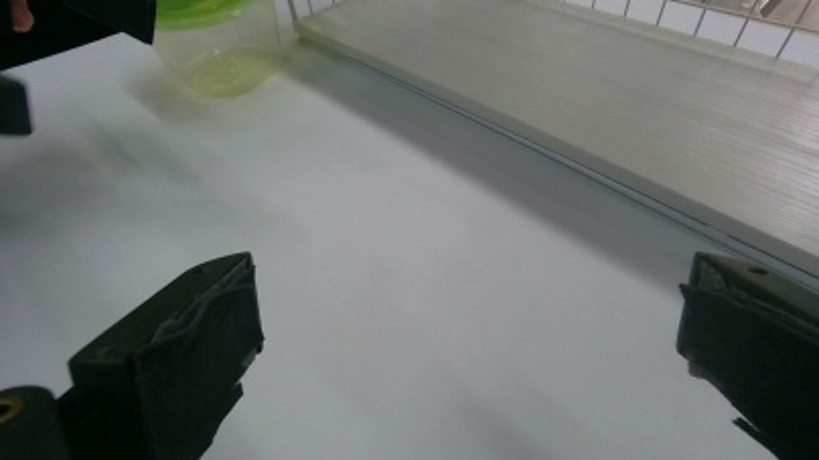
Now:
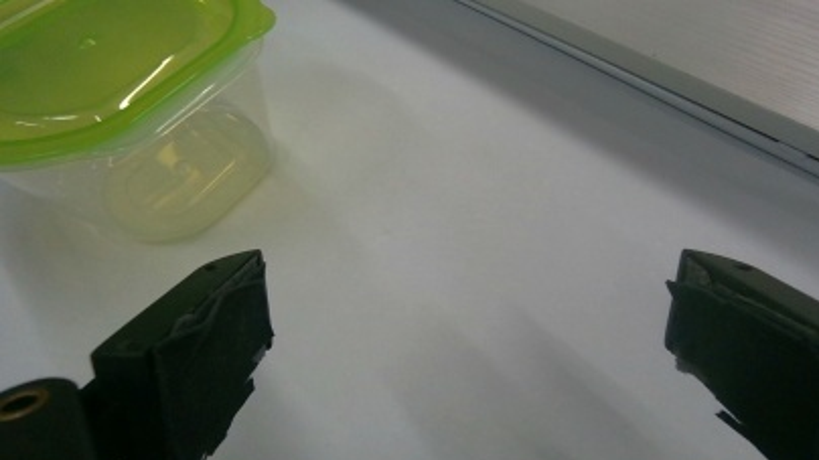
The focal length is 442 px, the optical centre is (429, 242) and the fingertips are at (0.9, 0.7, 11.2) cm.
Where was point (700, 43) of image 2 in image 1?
[642, 145]
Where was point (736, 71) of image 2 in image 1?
[671, 169]
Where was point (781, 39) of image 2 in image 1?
[705, 142]
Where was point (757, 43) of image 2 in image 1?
[687, 146]
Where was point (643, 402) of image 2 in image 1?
[613, 447]
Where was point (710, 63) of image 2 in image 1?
[650, 163]
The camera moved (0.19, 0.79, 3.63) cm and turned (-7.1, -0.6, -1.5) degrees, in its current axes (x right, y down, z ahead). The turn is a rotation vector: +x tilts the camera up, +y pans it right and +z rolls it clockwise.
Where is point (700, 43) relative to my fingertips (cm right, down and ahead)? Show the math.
Match in image 1: (642, 145)
Lens distortion: small
Without the rotation = (642, 145) rotated by (7.1, 0.6, 1.5) degrees = (659, 91)
Shift in y = 91 − 43 = 48 px
Pixels from centre = 91 − 242 = -151 px
Depth = (focal length × move down − pixels from centre × move ahead) / shift = (442 × 0.79 − (-151) × 3.63) / 48 = (349.18 − (-548.13)) / 48 = 897.31 / 48 = 18.7 cm
Right of the camera ≈ 11.6 cm
Down from the camera ≈ -8.5 cm
From the fingertips = (right, down, depth) − fingertips = (11.6, -8.5, 18.7) − (0.9, 0.7, 11.2) = (10.7, -9.2, 7.5) cm
Between the fingers? no
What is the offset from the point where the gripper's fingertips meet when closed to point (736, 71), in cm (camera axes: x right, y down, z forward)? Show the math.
Match in image 1: (671, 169)
Lens distortion: small
Without the rotation = (671, 169) rotated by (7.1, 0.6, 1.5) degrees = (687, 117)
Shift in x = 687 − 736 = -49 px
Pixels from centre = 687 − 429 = 258 px
Depth = (focal length × move right − pixels from centre × move ahead) / shift = (442 × 0.19 − 258 × 3.63) / (-49) = (83.98 − 936.54) / (-49) = -852.56 / (-49) = 17.4 cm
Right of the camera ≈ 12.3 cm
Down from the camera ≈ -6.8 cm
From the fingertips = (right, down, depth) − fingertips = (12.3, -6.8, 17.4) − (0.9, 0.7, 11.2) = (11.4, -7.5, 6.2) cm
Between the fingers? no
